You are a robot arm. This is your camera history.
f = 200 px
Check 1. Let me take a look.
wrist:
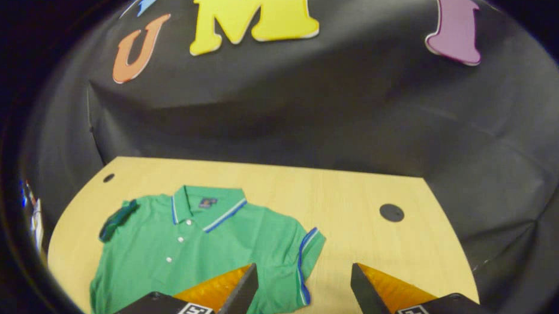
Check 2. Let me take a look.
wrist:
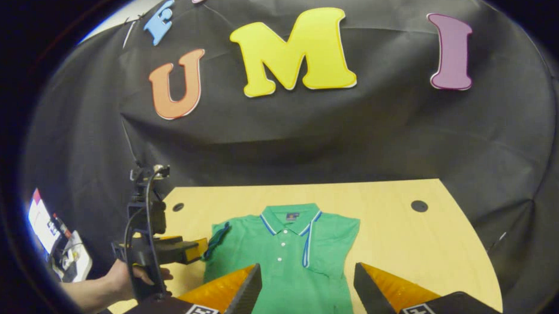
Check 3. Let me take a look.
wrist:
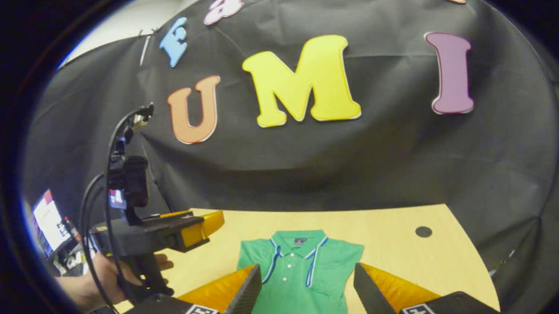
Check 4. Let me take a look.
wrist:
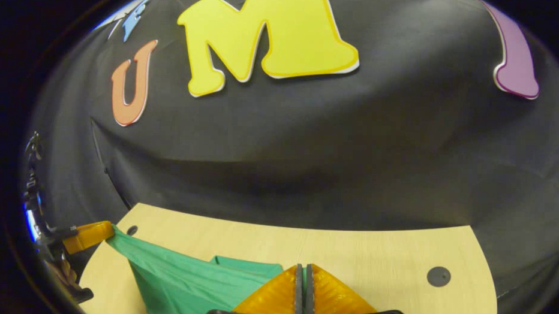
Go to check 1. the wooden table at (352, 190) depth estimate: 0.390 metres.
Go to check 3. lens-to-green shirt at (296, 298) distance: 0.305 metres.
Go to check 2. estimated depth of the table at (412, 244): 0.326 metres.
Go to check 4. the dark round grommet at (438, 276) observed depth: 0.192 metres.
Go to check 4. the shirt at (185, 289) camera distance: 0.222 metres.
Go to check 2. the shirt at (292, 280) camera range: 0.318 metres.
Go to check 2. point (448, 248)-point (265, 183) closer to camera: Point (448, 248).
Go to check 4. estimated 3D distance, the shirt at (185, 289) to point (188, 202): 0.377 metres.
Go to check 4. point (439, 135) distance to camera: 0.222 metres.
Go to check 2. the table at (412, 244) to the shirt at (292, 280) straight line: 0.300 metres.
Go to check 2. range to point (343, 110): 0.512 metres.
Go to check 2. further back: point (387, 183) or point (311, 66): Point (387, 183).
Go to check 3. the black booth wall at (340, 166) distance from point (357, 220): 0.207 metres.
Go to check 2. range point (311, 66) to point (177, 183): 0.859 metres.
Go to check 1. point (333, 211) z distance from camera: 0.337 metres.
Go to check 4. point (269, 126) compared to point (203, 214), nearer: Point (269, 126).
